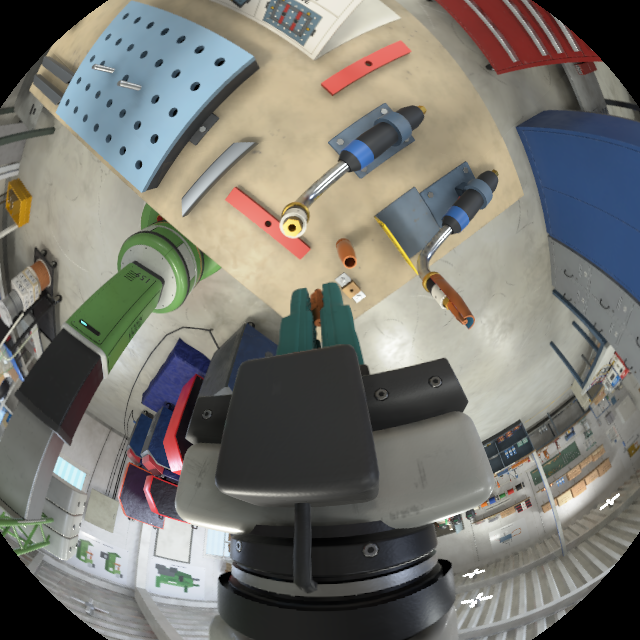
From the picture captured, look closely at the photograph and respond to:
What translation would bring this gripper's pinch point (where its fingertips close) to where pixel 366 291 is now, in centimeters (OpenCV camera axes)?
(9.3, -4.5, 29.4)

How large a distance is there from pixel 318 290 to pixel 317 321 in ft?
0.099

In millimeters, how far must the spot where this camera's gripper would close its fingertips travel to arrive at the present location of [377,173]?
289

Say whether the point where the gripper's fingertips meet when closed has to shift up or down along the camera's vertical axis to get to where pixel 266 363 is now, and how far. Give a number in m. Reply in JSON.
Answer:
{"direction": "down", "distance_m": 0.023}

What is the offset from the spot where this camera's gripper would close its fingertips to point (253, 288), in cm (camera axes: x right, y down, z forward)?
(-12.9, -5.0, 27.9)

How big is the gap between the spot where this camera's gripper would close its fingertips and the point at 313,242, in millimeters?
260

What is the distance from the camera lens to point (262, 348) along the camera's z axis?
1.425 meters

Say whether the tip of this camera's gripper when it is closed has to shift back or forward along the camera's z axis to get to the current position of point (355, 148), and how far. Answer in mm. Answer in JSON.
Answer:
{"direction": "forward", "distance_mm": 61}

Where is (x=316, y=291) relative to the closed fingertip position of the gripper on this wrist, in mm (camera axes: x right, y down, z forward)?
(-2, -8, 1)

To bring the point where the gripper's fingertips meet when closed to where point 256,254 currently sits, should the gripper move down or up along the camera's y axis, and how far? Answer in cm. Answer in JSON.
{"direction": "up", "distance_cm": 10.6}

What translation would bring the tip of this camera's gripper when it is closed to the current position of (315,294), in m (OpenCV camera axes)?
(-0.002, -0.005, -0.001)

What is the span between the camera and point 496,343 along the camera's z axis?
1837 mm

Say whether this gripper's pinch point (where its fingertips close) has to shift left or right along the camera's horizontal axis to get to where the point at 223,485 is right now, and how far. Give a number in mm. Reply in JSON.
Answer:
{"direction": "left", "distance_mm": 17}

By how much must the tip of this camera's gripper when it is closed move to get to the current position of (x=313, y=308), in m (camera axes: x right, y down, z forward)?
(-0.003, 0.005, -0.012)

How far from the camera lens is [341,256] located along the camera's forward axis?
34.0 centimetres

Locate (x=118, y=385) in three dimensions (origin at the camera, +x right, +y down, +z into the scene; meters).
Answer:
(-2.596, 0.844, 2.096)

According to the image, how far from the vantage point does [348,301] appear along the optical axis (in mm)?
465

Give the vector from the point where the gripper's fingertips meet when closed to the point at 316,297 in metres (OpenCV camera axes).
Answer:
(-0.001, -0.003, -0.005)
